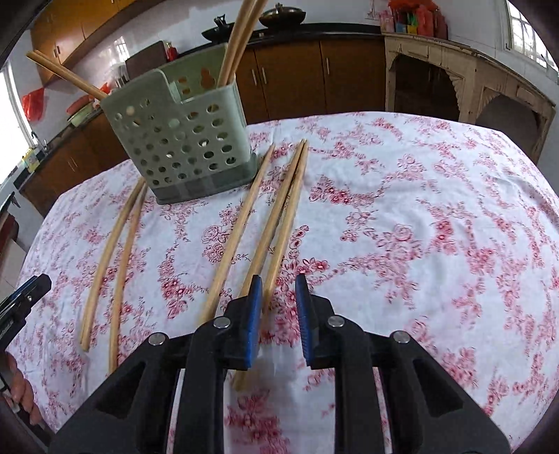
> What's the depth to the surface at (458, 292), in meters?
0.113m
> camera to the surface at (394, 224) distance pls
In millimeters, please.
161mm
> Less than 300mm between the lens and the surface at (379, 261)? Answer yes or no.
yes
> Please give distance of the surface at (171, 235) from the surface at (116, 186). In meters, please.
0.225m
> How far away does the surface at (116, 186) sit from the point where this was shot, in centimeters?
29.6cm
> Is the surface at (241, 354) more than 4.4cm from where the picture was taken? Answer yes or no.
yes
